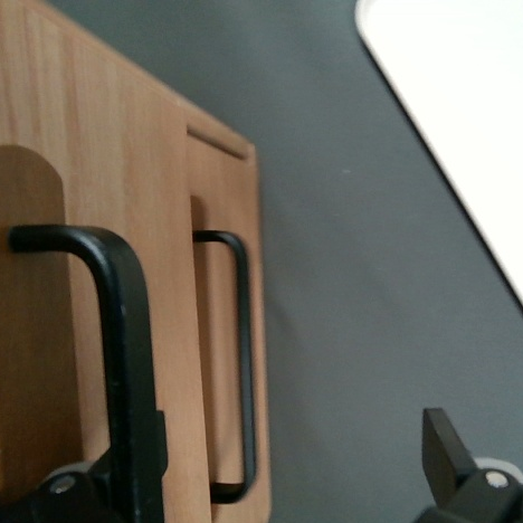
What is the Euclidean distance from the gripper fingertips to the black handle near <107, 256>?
Approx. 8.5 cm.
